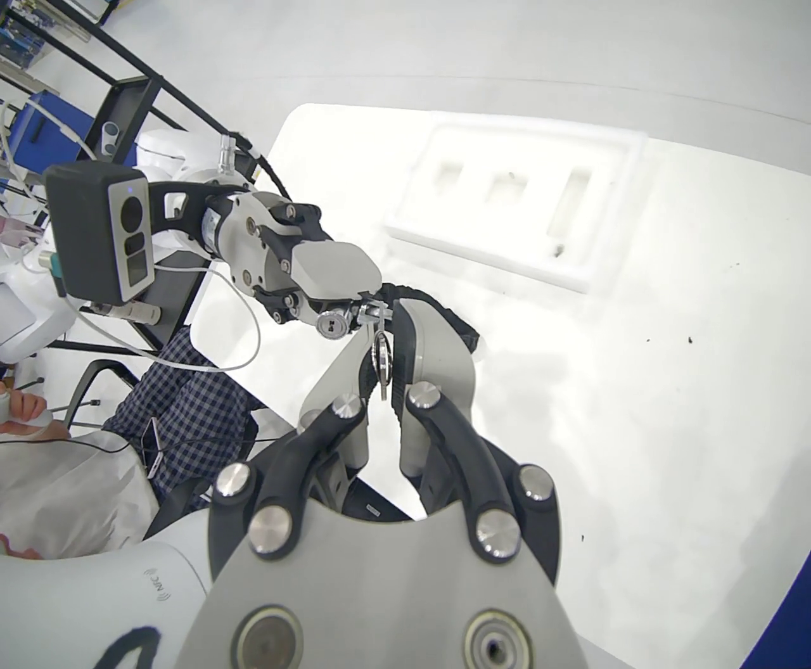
> 0.1 metres of clearance, enough for the white foam tray?
no
> Can you tell how far the white foam tray is from the camera? Reply in plain English.
Close to 0.414 metres.
